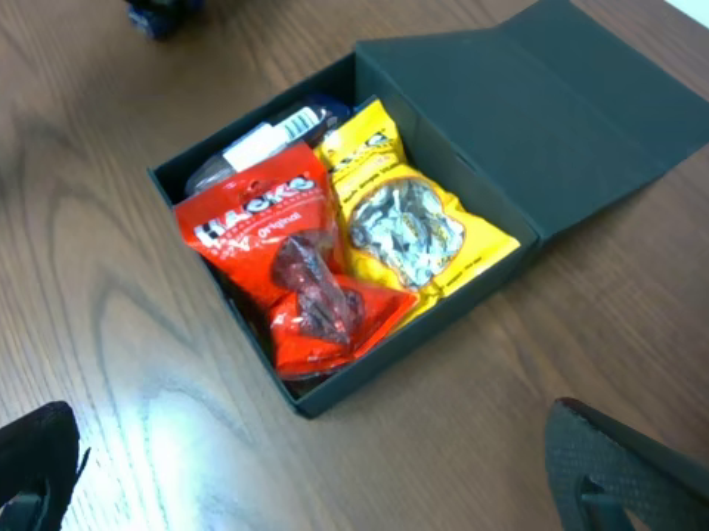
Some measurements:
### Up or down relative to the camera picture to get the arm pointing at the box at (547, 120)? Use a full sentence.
For the fingers to point right at the box at (547, 120), the wrist-cam view says move up.

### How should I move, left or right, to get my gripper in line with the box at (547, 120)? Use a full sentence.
Relative to the end effector, the box at (547, 120) falls on the right.

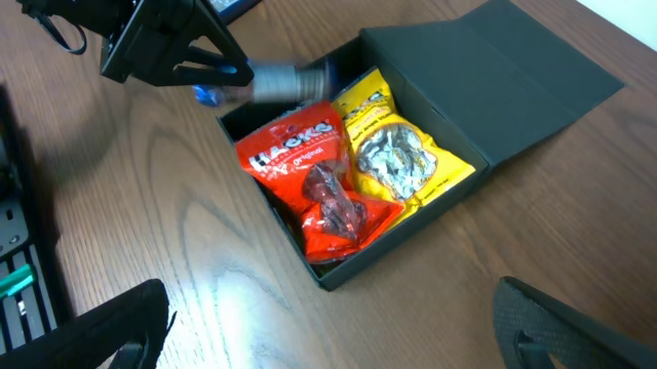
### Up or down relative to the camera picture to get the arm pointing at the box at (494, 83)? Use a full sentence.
For the fingers to point right at the box at (494, 83), the wrist-cam view says move up.

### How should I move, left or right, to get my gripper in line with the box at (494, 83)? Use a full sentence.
Relative to the end effector, the box at (494, 83) falls on the right.

